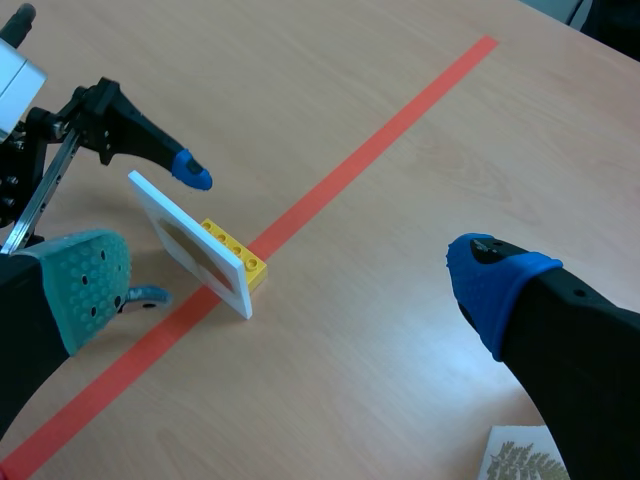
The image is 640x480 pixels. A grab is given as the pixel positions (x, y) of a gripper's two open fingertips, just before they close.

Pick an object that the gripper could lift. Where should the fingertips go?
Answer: [[163, 275], [219, 205]]

